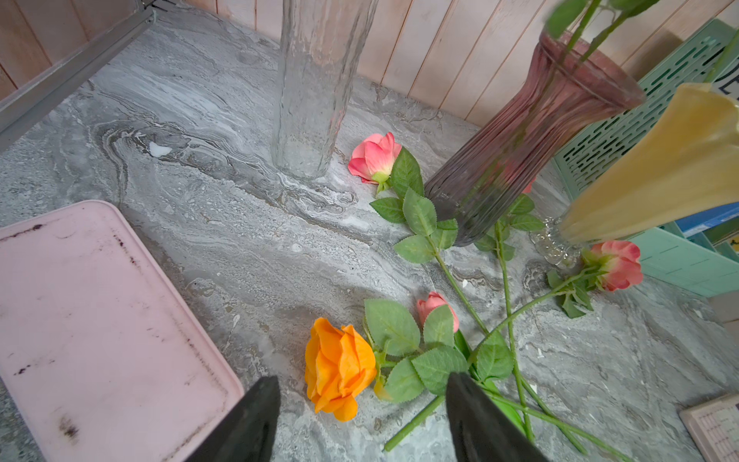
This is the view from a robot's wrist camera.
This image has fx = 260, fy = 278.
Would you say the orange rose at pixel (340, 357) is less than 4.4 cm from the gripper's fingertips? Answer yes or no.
No.
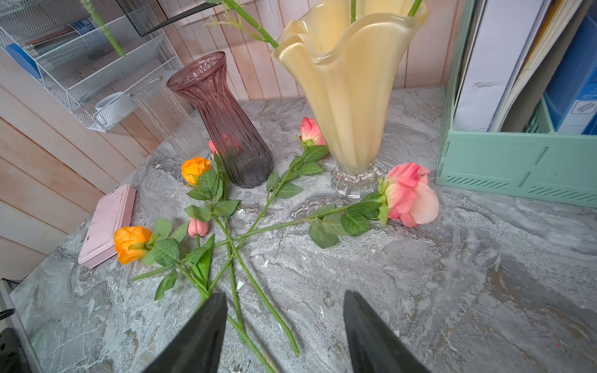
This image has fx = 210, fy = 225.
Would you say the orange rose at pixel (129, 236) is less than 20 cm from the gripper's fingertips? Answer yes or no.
No.
